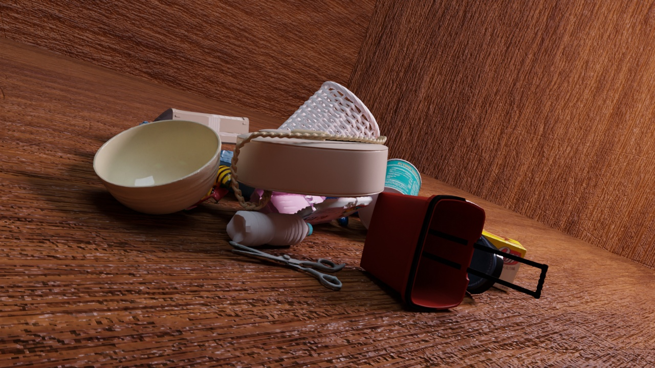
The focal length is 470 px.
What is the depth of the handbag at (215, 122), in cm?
99.4
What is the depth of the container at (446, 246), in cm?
60.0
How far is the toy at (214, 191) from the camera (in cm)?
66.5
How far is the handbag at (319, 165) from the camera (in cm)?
66.9
